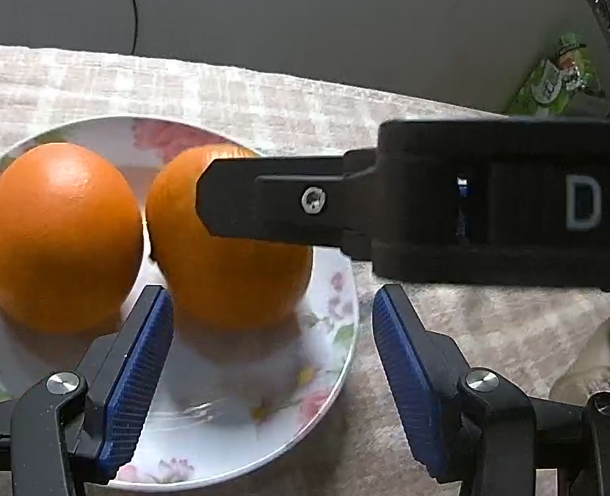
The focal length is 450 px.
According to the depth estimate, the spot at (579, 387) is 3.6 in from the camera.
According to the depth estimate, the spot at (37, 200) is 5.1 in from the camera.
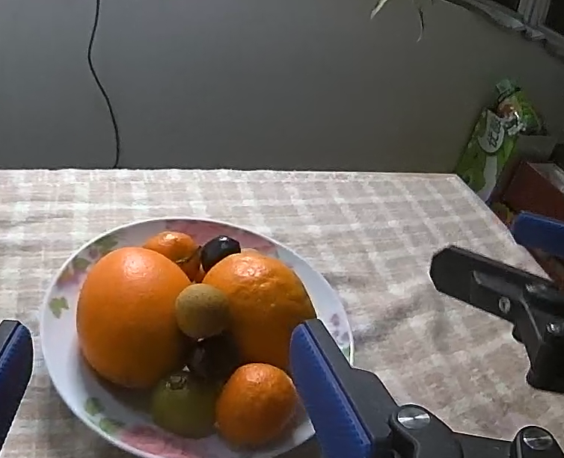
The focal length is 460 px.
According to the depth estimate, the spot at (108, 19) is 20.8 in from the camera.
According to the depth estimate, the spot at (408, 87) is 31.7 in from the camera.
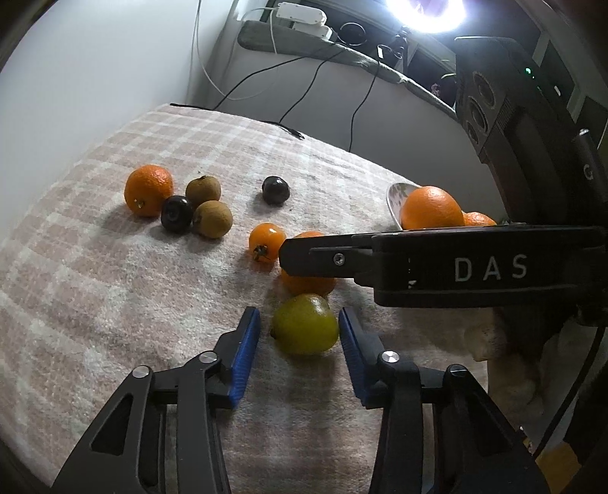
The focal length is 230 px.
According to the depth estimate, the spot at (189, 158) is 7.8 in from the camera.
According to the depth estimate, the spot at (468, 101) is 3.3 in from the camera.
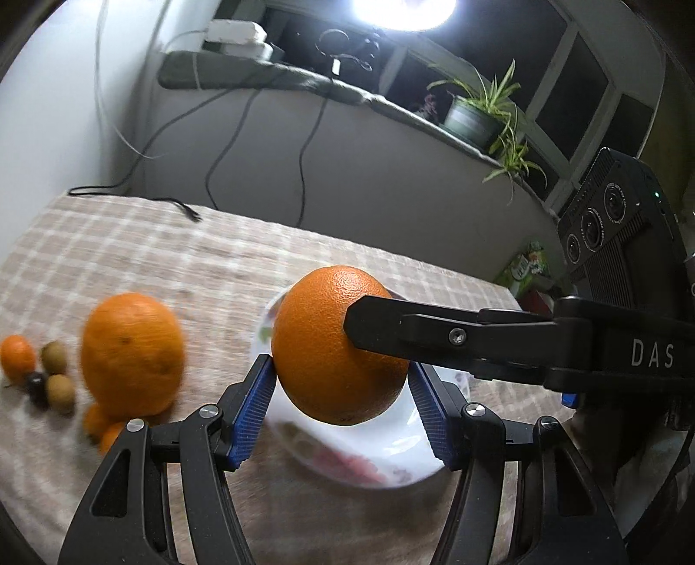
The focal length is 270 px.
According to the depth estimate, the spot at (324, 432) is 6.1 in from the camera.
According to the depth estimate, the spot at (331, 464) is 5.0 in from the camera.
